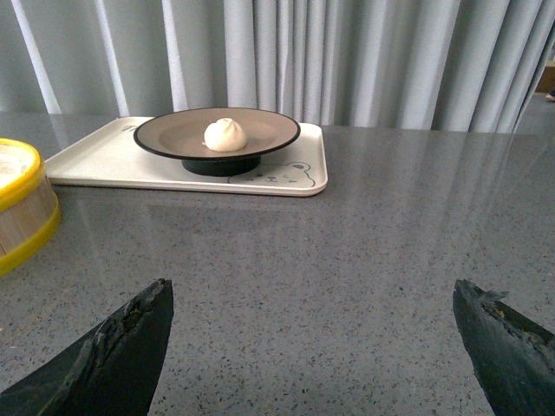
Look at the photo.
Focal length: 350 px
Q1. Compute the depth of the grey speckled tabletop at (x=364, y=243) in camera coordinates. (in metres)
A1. Close to 0.342 meters.

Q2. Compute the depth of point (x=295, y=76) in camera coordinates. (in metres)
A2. The depth is 0.652 meters.

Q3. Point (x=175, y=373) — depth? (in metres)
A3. I'd estimate 0.215 meters.

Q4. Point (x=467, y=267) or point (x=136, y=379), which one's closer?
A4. It's point (x=136, y=379).

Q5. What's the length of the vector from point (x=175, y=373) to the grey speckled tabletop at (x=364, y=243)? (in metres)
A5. Best guess: 0.209 meters.

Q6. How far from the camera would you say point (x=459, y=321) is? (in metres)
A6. It's roughly 0.098 meters from the lens.

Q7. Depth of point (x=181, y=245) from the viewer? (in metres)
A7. Around 0.334 meters.

